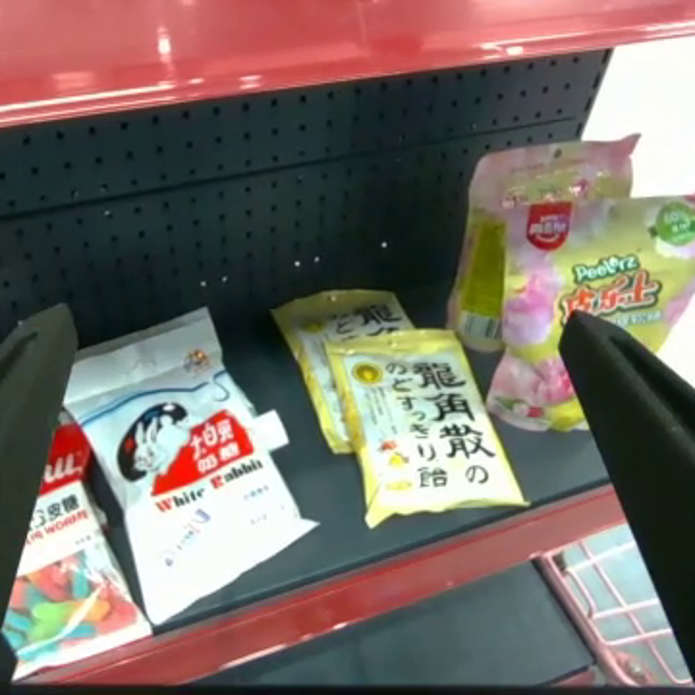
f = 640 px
Prompt: Measure the width of the yellow-printed packet from the image.
Response: 12.6 centimeters

Prompt: How far away from the viewer does the yellow-printed packet sit?
Response: 54.4 centimeters

Prompt: So how far away from us is the white bag in this picture?
Response: 49.2 centimeters

